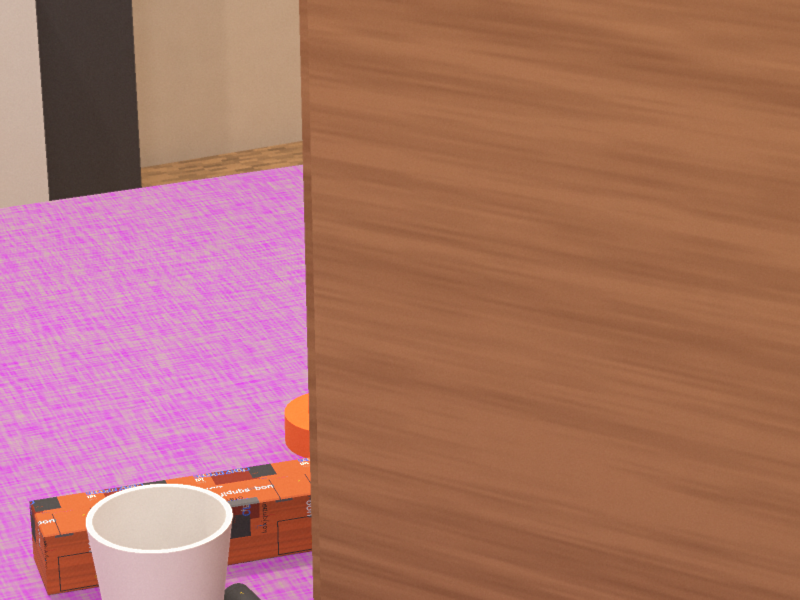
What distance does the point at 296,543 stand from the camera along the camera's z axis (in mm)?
1243

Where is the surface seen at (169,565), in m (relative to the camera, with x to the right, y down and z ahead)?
(-0.110, 0.126, 1.083)

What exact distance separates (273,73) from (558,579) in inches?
141.42

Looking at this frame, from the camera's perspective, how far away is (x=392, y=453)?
3.469ft

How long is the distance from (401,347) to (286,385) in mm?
423

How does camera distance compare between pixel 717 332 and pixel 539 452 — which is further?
pixel 539 452

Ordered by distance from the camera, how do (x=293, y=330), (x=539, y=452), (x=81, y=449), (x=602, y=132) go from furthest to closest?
(x=293, y=330) → (x=81, y=449) → (x=539, y=452) → (x=602, y=132)

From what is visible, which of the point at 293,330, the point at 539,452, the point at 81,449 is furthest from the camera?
the point at 293,330

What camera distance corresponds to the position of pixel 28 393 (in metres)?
1.440

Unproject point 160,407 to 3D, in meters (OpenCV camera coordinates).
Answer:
(-0.150, 0.067, 1.420)

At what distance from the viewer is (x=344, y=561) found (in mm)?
1095

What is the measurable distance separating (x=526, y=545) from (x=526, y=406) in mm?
70

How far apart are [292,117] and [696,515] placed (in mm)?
3679

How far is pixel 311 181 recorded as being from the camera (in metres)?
1.027

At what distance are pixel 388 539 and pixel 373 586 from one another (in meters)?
0.029

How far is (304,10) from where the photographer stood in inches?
39.43

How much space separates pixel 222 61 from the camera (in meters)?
4.503

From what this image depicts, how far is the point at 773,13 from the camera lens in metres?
0.888

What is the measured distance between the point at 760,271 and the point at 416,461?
205 millimetres

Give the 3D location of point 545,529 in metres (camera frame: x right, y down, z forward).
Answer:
(0.066, 0.104, 1.028)

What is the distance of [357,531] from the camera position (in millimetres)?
1084

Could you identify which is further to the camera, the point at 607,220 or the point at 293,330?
the point at 293,330

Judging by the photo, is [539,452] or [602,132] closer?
[602,132]
